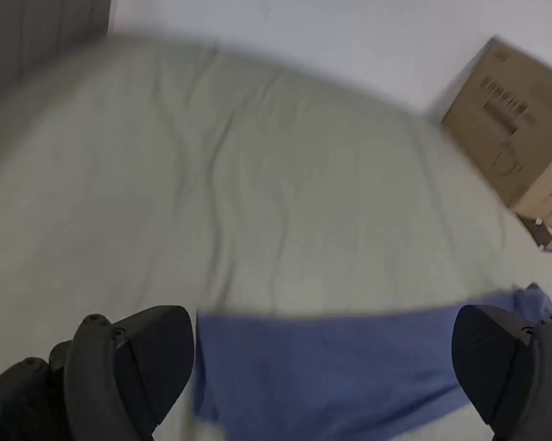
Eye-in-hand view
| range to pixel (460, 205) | 609 mm |
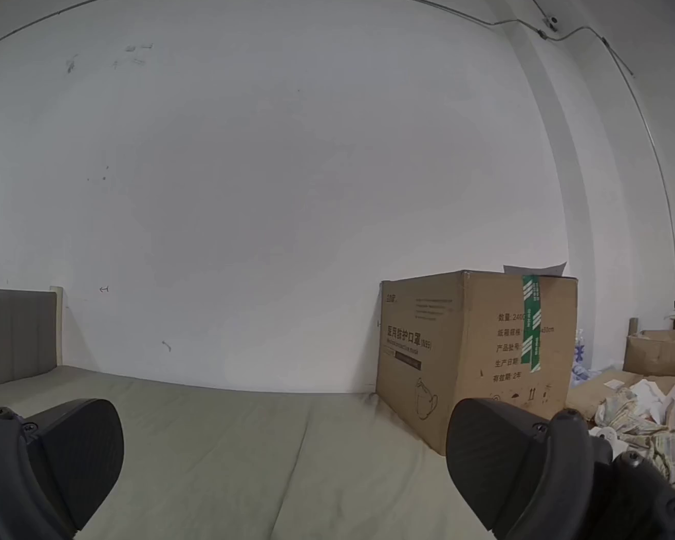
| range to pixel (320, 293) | 1245 mm |
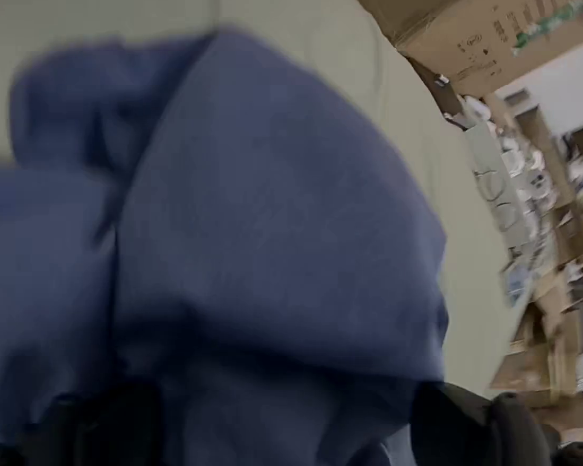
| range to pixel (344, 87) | 278 mm |
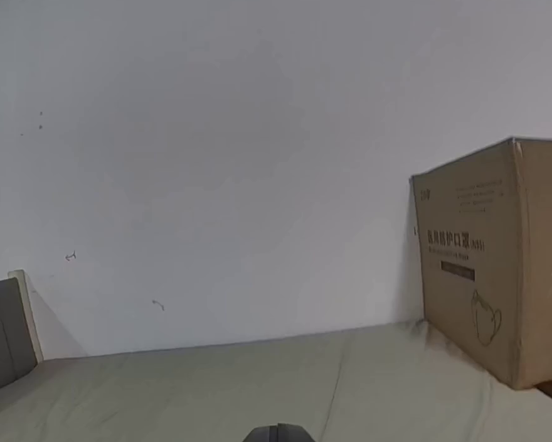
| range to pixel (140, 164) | 1209 mm |
